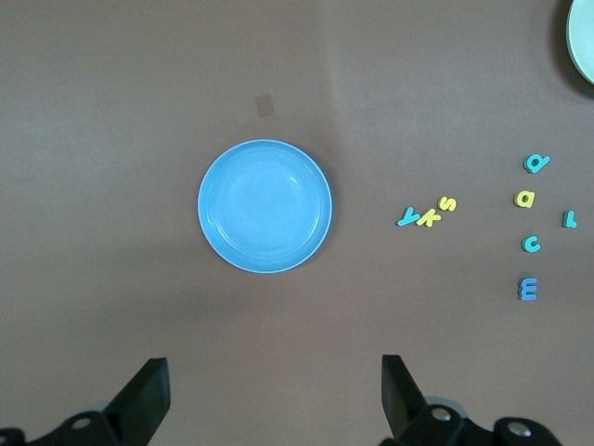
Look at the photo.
How far is it from the fingertips to the blue plate seen at (264, 199)? Answer in a sentence.

The straight-line distance between the gripper tips and the blue plate seen at (264, 199) is 39.6 centimeters.

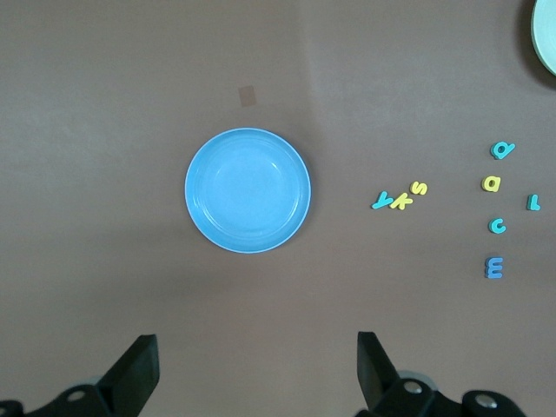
How far is it from the fingertips to the blue plate seen at (248, 182)? Answer in a sentence.

The straight-line distance between the gripper tips and the blue plate seen at (248, 182) is 39.6 centimeters.

